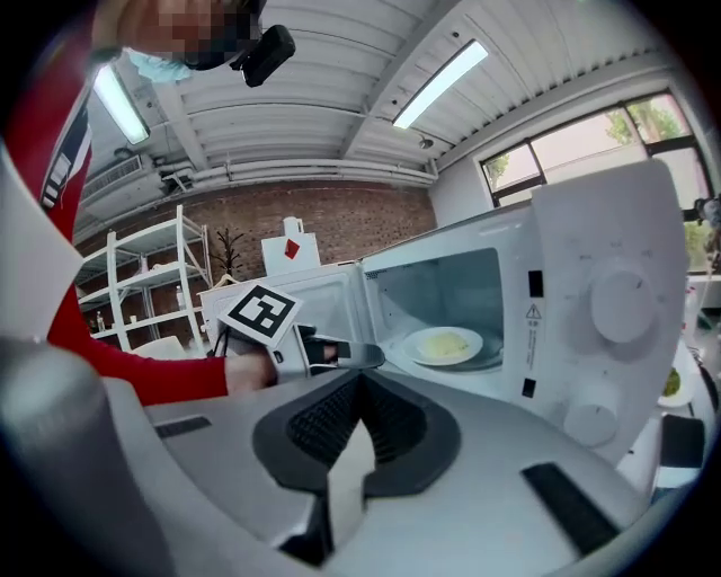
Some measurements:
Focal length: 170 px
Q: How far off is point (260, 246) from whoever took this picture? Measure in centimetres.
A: 183.1 cm
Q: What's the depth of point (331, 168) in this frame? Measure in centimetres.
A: 195.9 cm
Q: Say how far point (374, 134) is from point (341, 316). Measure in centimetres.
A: 243.5 cm
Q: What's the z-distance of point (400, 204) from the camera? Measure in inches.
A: 102.7 in
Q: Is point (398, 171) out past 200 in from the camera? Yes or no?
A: No
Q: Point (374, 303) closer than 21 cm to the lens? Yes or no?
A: No
